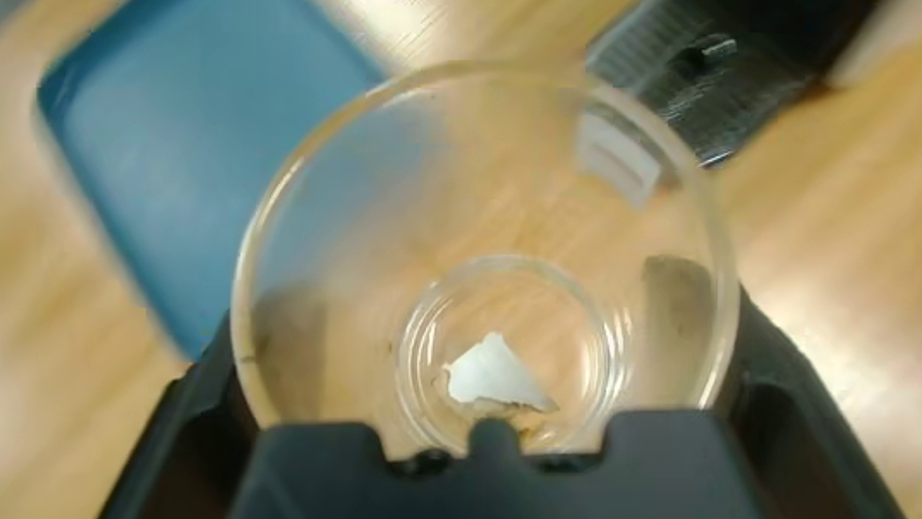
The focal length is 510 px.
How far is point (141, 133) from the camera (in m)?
0.294
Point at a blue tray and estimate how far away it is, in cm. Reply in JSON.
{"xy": [175, 109], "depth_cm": 29.3}
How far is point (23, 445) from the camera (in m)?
0.263
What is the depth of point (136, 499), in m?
0.068
